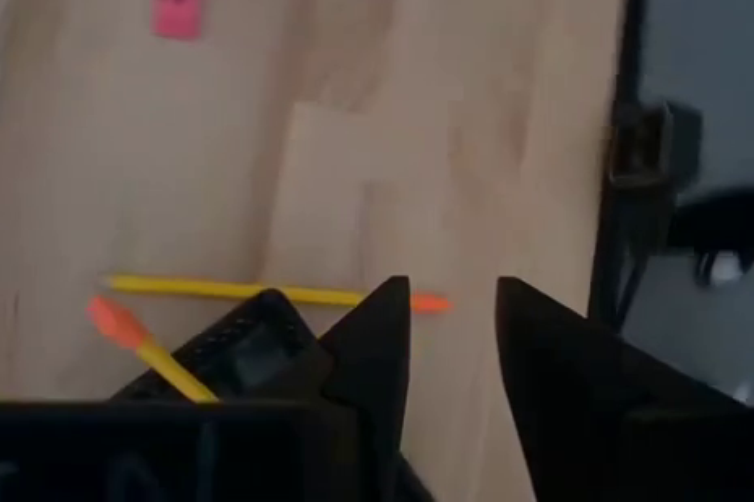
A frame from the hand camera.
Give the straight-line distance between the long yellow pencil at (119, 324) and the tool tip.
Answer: Roughly 15.1 centimeters.
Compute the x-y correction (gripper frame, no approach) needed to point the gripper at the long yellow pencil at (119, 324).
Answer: 12.1 centimeters to the left, then 5.1 centimeters down.
